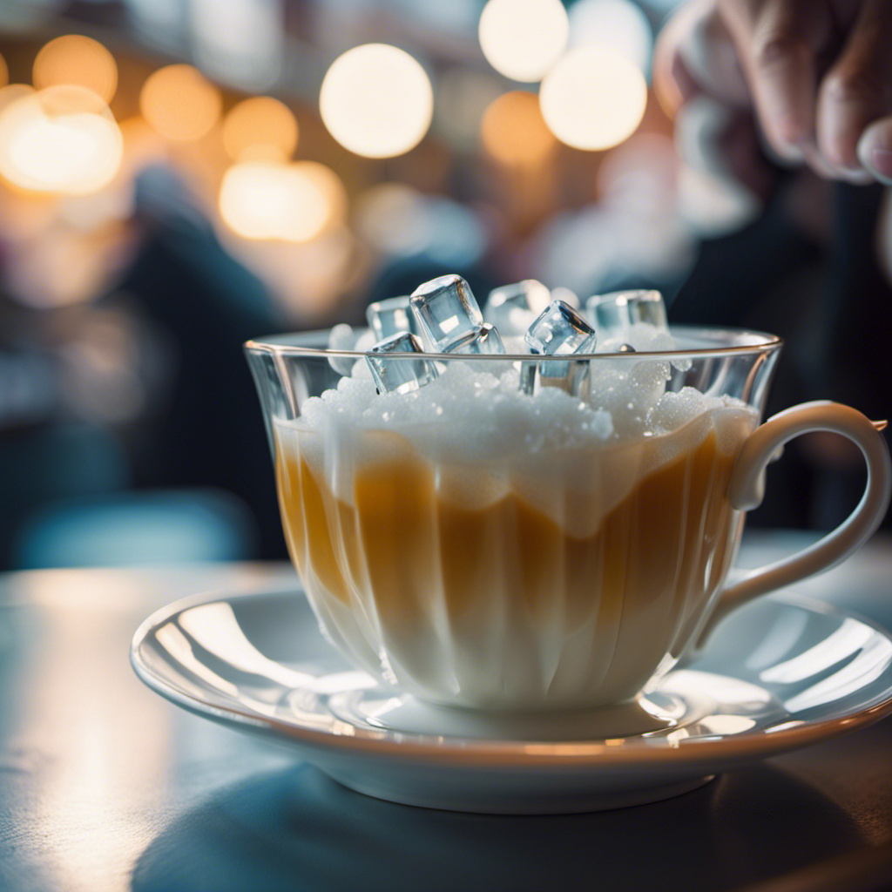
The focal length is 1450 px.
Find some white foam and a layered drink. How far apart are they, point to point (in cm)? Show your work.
White foam: at (516, 435), depth ≈ 23.5 cm
Layered drink: at (513, 526), depth ≈ 23.9 cm
Difference in the image plane ≈ 1.5 cm
Depth difference = 23.9 - 23.5 = 0.4 cm
Total distance = √(difference in the image plane² + depth difference²) = √(1.5² + 0.4²) = 1.6 cm
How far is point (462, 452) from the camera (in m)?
0.24
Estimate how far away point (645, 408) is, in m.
0.24
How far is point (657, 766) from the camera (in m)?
0.21
